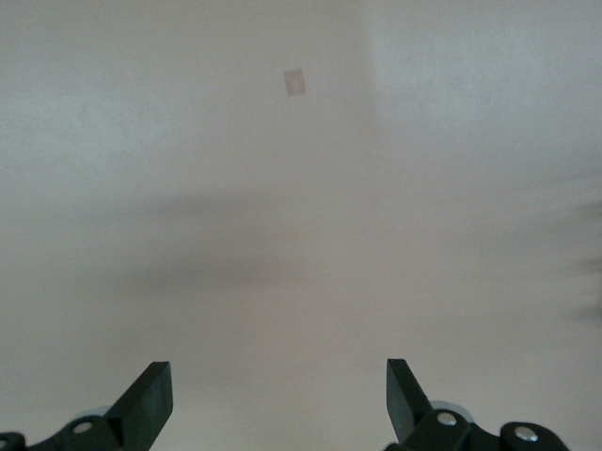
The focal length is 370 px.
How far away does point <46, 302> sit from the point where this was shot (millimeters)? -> Around 552 mm
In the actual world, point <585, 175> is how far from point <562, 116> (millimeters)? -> Around 84 mm
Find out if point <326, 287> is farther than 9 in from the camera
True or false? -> True
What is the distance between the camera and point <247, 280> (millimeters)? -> Around 526 mm
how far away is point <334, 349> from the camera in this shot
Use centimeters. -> Around 54.7 cm
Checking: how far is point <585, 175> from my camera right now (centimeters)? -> Around 46.5 cm
